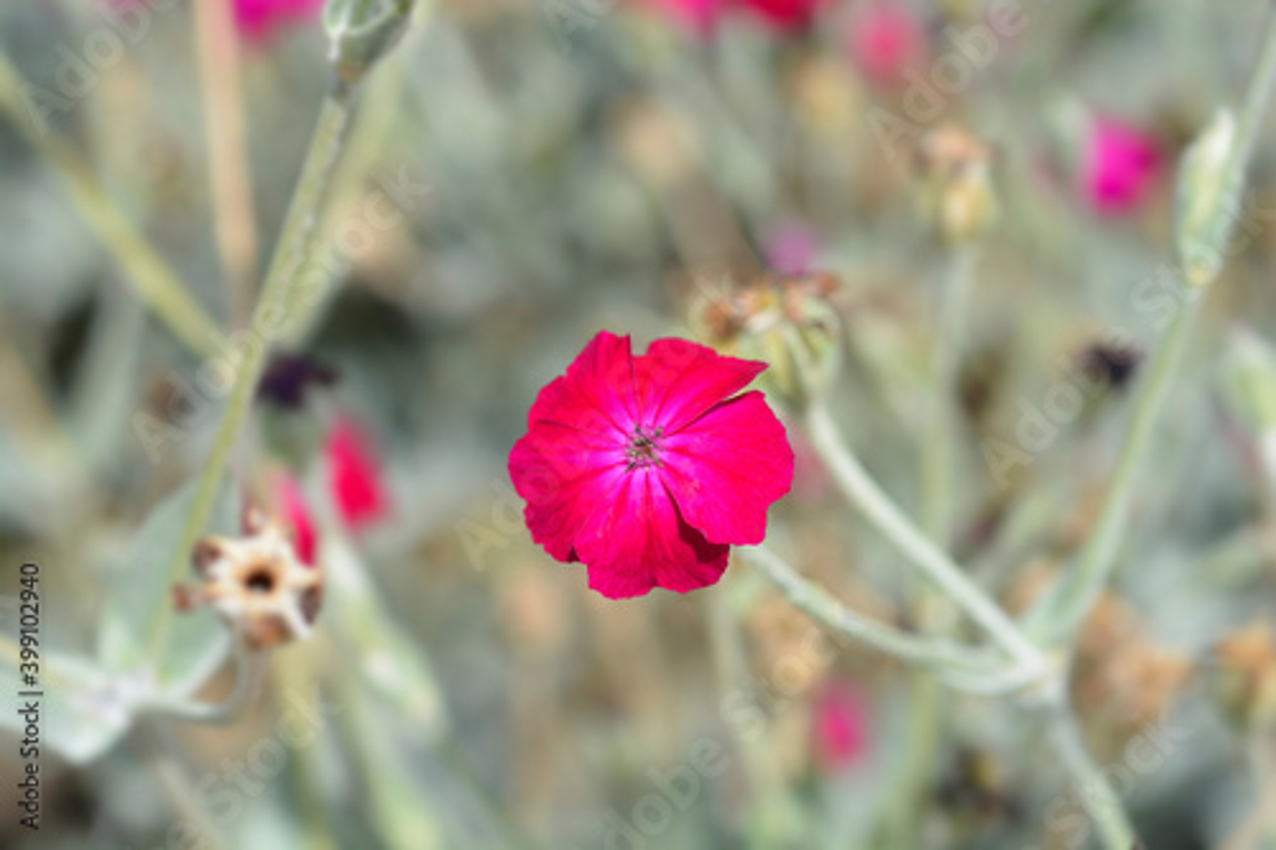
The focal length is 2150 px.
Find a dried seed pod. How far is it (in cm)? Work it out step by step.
Position in the image: (256, 583)
Endpoints: (192, 552), (315, 616)
Size in pixels = sqrt((315 - 192)**2 + (616 - 552)**2) = 139 px
True size ~ 1.5 cm
Distance from the camera = focal length * true size / size in pixels = 2150 * 1.5 / 139 = 23.2 cm
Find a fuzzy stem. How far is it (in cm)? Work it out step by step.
Position in the image: (264, 322)
Endpoints: (156, 649), (345, 98)
Size in pixels = sqrt((345 - 156)**2 + (649 - 98)**2) = 583 px
True size ~ 6.0 cm
Distance from the camera = focal length * true size / size in pixels = 2150 * 6.0 / 583 = 22.1 cm
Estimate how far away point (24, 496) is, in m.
0.39
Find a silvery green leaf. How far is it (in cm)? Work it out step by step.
Position in the image: (381, 644)
Endpoints: (325, 534), (435, 738)
Size in pixels = sqrt((435 - 325)**2 + (738 - 534)**2) = 232 px
True size ~ 3.1 cm
Distance from the camera = focal length * true size / size in pixels = 2150 * 3.1 / 232 = 28.7 cm
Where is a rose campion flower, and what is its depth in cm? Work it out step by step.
Position in the image: (652, 465)
Endpoints: (524, 499), (782, 427)
Size in pixels = sqrt((782 - 524)**2 + (499 - 427)**2) = 268 px
True size ~ 2.6 cm
Distance from the camera = focal length * true size / size in pixels = 2150 * 2.6 / 268 = 20.9 cm
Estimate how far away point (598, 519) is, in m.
0.21
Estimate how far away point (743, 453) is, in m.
0.21
